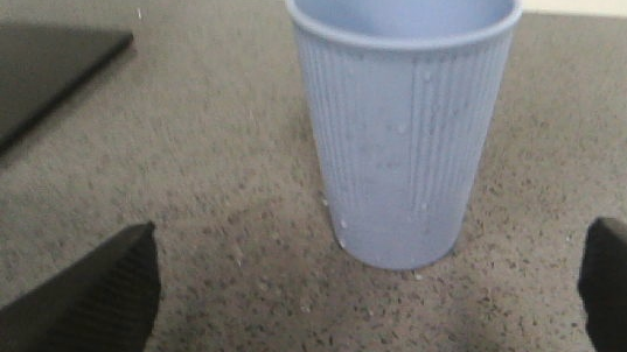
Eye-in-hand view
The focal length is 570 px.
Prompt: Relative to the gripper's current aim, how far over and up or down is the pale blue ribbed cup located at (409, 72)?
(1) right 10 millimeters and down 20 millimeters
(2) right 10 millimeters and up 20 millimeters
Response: 2

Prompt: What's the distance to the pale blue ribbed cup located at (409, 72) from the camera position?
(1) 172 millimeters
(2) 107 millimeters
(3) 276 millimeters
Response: 1

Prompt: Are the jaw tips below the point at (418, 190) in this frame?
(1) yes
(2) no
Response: 1

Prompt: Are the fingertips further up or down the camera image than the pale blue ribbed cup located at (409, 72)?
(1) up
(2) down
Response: 2

